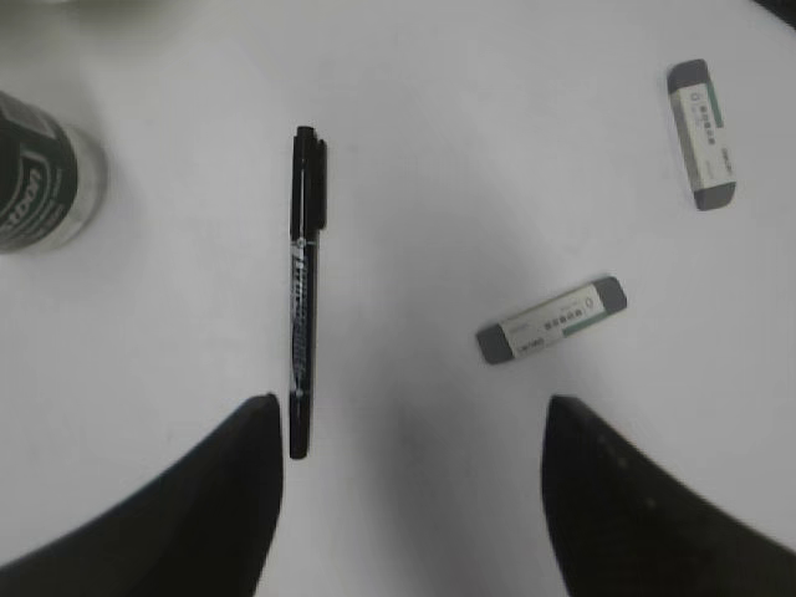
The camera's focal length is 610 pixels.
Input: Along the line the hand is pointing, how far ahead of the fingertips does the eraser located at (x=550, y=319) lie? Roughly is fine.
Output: 0.14 m
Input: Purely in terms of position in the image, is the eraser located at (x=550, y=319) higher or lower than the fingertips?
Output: Higher
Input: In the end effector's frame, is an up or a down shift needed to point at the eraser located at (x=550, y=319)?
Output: Down
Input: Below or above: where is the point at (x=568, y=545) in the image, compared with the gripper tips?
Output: Below
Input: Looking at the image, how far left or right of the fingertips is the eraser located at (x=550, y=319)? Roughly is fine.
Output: Right: 0.06 m
